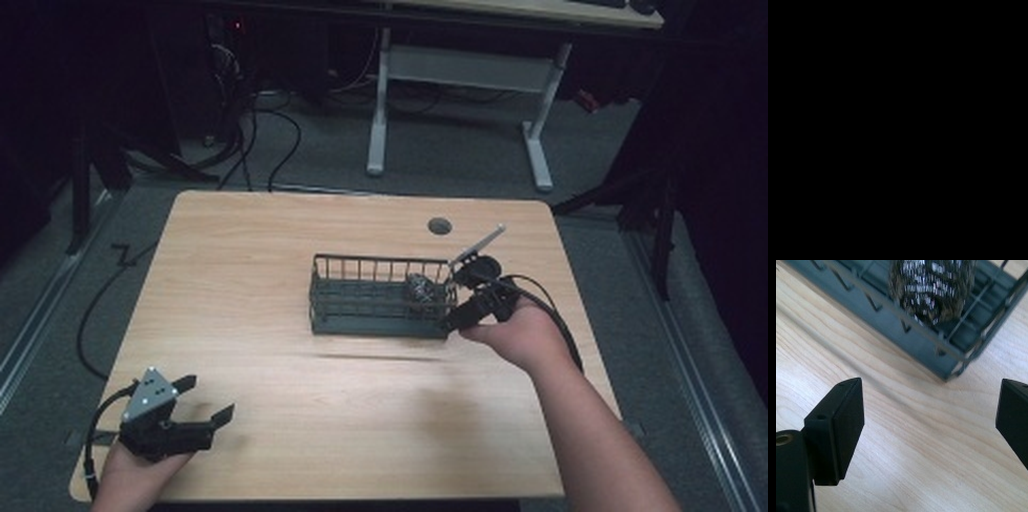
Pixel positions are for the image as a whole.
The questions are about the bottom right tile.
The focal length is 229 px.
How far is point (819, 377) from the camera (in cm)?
21.4
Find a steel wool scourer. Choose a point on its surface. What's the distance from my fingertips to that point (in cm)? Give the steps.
Where the fingertips would meet: at (930, 399), depth ≈ 11.2 cm
Steel wool scourer: at (931, 285), depth ≈ 12.1 cm
Forward = object depth - fingertip depth = 12.1 - 11.2 = 0.9 cm
Right of the fingertips ≈ 0.2 cm
Down from the fingertips ≈ -6.0 cm
Straight-line distance = √(forward² + right² + down²) = √(0.9² + 0.2² + (-6.0)²) = 6.1 cm
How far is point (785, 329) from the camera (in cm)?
21.8
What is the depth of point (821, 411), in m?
0.073
